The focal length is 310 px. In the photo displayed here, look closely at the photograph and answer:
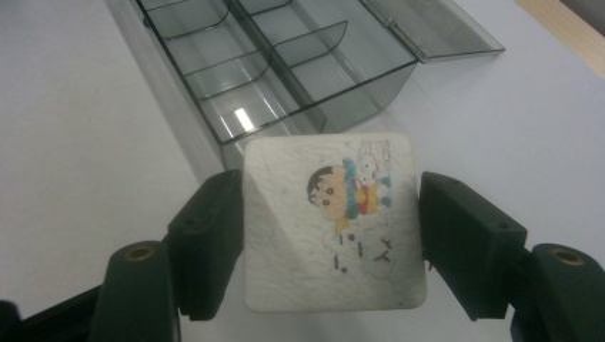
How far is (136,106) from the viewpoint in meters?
0.193

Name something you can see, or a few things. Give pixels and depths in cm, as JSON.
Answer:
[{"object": "box", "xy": [314, 107], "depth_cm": 15.2}, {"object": "white square card", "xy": [328, 235], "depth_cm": 8.8}]

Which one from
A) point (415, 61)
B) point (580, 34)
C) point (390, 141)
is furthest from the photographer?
point (580, 34)

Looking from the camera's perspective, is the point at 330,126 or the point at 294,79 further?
the point at 294,79

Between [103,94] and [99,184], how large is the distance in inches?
2.45

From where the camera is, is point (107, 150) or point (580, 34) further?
point (580, 34)

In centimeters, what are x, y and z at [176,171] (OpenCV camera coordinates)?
(-7.2, 0.1, 17.8)

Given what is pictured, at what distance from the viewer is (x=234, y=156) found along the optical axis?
15.3 cm

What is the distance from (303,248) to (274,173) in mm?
23

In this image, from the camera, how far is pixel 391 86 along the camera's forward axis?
0.186 meters

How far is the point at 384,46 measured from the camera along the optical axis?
0.791ft

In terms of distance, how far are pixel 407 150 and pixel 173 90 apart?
0.543 feet

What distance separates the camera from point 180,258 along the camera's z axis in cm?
6.6

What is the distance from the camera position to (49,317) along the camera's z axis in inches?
2.25

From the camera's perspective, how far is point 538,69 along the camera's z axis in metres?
0.256

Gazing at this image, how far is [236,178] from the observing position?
0.290 feet

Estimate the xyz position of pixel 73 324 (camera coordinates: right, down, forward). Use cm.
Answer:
(-4.4, 3.0, 6.0)

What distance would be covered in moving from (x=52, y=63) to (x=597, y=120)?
0.392 metres
